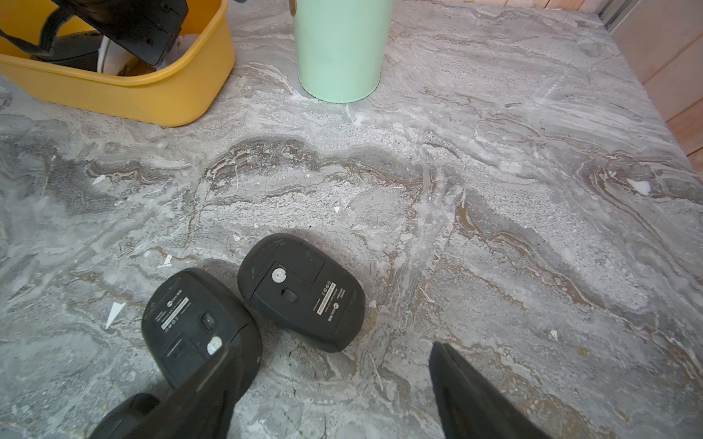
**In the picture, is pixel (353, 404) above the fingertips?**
no

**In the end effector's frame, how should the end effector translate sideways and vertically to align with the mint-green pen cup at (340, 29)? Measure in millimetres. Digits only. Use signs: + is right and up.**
1, 132

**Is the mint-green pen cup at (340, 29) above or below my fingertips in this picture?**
above

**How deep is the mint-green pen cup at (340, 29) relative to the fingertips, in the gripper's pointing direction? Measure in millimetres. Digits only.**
224

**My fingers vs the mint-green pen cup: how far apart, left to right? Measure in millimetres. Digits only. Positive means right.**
1

